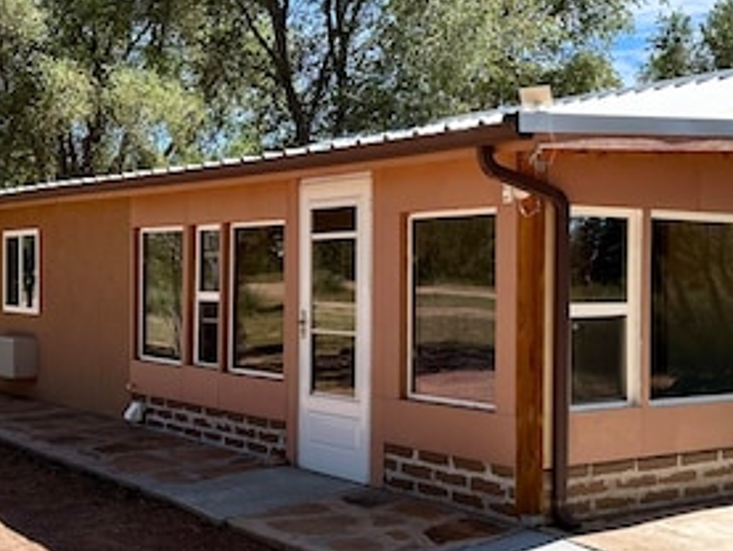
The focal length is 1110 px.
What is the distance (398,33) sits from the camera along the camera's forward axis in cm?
1765

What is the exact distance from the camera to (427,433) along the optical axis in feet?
23.9

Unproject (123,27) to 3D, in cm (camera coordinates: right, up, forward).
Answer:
(-466, 482, 2263)

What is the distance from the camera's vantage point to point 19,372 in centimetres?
1322

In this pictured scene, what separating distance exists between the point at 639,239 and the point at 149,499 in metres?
3.79

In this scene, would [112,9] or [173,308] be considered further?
[112,9]

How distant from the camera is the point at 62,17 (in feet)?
77.0

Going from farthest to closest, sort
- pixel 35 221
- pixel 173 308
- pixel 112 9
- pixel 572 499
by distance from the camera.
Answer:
pixel 112 9
pixel 35 221
pixel 173 308
pixel 572 499

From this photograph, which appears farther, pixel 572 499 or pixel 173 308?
pixel 173 308

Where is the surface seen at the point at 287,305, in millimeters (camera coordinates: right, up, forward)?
(-588, -235, 8737)

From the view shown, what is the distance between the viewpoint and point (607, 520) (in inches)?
259

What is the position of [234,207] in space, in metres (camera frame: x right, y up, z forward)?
(-1.07, 0.56, 9.49)

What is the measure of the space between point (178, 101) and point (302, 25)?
3.03 m

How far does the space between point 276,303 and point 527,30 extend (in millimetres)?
10529

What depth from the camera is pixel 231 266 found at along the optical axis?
960 cm

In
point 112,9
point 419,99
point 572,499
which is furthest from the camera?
point 112,9

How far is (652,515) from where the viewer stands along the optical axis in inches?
265

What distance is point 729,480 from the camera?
23.6ft

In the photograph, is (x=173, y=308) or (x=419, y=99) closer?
(x=173, y=308)

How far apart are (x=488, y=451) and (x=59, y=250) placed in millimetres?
7259

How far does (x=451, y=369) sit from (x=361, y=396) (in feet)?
3.14

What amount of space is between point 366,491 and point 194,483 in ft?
4.31

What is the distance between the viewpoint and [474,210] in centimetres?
687
